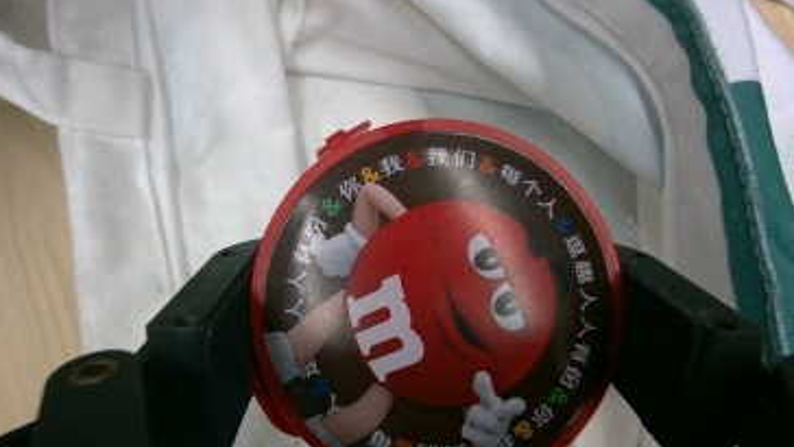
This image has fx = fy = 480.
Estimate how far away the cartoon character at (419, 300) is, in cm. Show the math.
Real size ~ 3.9 cm
Edge pixels: (379, 423), (452, 202)
Size in pixels = sqrt((452 - 379)**2 + (423 - 202)**2) = 233 px
Depth = focal length * real size / size in pixels = 480 * 3.9 / 233 = 8.0 cm
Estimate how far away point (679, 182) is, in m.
0.13
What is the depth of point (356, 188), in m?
0.08
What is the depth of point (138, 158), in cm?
17.1
